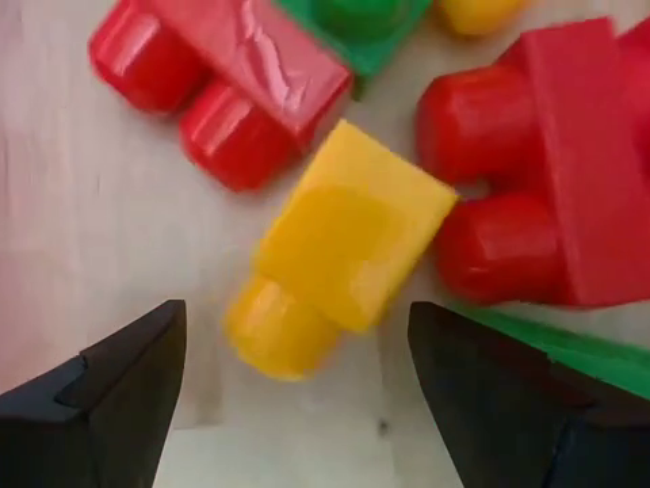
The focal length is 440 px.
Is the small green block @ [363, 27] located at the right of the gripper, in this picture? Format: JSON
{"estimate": true}
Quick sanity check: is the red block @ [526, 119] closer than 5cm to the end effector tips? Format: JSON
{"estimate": false}
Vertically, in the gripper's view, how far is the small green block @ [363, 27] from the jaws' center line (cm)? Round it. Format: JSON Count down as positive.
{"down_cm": -7}
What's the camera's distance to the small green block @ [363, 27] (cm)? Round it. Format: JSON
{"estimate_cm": 10}
